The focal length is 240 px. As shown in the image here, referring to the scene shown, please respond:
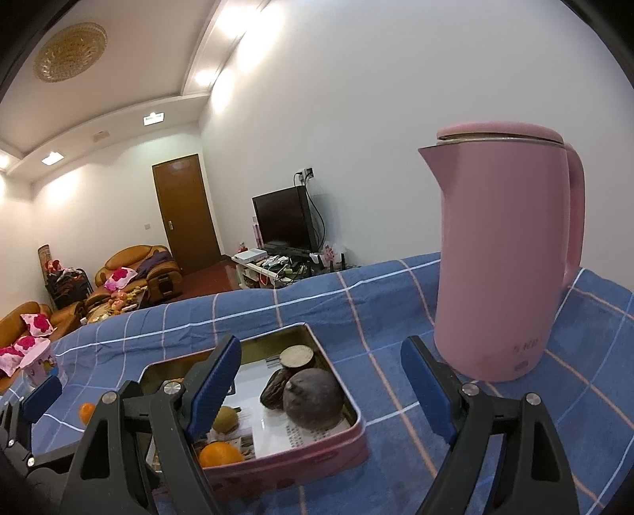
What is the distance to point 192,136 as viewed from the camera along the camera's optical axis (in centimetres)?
350.0

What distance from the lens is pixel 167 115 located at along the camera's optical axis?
276.3 centimetres

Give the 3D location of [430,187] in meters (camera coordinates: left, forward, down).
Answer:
(-0.488, 0.943, -0.375)

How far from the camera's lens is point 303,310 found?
29.3cm

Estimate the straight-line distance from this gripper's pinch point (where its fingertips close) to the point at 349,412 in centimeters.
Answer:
7.3

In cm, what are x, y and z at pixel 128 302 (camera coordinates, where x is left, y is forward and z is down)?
(160.3, 157.3, 24.3)

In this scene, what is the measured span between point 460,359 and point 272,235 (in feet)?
6.19

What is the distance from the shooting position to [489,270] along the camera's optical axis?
0.15 metres

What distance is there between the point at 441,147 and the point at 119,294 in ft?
8.12

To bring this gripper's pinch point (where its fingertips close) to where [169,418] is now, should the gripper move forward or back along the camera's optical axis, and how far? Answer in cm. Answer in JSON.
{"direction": "back", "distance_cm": 7.4}

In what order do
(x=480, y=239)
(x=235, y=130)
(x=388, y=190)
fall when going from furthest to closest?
1. (x=235, y=130)
2. (x=388, y=190)
3. (x=480, y=239)

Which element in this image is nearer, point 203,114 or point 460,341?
point 460,341

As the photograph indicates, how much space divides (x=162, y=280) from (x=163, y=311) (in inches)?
118.75

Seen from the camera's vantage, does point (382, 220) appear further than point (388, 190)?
Yes

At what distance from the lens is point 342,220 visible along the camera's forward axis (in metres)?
1.48

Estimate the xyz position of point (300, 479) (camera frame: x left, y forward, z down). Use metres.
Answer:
(0.013, 0.120, 0.139)

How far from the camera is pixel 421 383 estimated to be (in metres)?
0.09

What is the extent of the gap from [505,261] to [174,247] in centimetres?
444.7

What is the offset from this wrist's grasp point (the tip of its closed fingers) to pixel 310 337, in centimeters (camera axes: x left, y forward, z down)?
(1.1, 11.1, 2.9)

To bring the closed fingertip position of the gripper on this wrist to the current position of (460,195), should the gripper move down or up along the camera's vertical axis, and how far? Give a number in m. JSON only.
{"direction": "up", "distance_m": 0.094}

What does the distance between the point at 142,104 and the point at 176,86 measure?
547mm

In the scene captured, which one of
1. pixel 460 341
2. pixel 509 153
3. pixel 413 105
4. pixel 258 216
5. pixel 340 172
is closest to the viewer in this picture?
pixel 509 153

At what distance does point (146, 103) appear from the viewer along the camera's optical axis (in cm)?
208.6

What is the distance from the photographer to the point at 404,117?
888 mm

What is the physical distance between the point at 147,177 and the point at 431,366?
460.9 centimetres

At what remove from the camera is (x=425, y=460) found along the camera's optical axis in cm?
12.1
